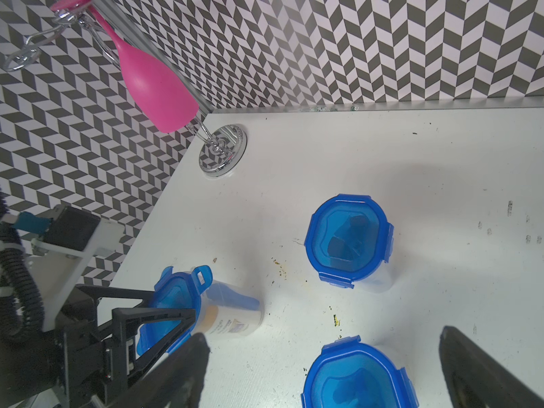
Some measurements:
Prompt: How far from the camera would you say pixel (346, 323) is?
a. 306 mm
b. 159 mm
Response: a

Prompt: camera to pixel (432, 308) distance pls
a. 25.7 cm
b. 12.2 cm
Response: a

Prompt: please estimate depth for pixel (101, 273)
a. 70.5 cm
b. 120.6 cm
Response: a

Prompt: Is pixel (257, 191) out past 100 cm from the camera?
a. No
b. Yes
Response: a

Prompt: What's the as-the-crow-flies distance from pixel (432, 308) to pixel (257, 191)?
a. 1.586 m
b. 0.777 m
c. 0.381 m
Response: c

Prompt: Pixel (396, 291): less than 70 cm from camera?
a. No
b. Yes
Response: b

